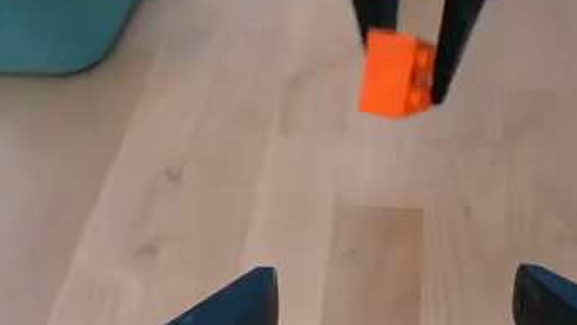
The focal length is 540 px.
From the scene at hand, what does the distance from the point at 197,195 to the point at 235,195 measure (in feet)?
0.07

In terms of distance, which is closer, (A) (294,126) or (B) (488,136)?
(B) (488,136)

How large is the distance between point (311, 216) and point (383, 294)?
2.36 inches

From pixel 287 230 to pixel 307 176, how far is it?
1.43 inches

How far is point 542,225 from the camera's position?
0.27 m

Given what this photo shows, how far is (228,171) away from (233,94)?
6.3cm

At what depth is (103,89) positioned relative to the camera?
38.5 centimetres

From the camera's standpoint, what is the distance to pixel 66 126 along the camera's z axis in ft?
1.21

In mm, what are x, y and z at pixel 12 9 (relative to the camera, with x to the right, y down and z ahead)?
(-161, -89, 344)

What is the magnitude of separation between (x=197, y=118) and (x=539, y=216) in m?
0.21

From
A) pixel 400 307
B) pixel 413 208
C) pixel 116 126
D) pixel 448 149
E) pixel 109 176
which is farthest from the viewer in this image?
pixel 116 126

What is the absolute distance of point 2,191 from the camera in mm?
342

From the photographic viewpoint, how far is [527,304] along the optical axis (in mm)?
94

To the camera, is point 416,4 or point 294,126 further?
point 416,4

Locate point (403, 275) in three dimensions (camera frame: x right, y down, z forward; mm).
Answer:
(57, 56, 263)

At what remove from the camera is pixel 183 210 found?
312mm

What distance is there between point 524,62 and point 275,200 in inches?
7.17

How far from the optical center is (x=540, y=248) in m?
0.26

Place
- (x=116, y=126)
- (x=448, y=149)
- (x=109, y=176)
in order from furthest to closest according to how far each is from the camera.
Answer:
1. (x=116, y=126)
2. (x=109, y=176)
3. (x=448, y=149)

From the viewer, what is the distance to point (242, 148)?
0.33 m

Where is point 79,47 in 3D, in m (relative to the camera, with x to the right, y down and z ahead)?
(-0.136, -0.075, 0.380)

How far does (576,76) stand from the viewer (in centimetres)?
32.5
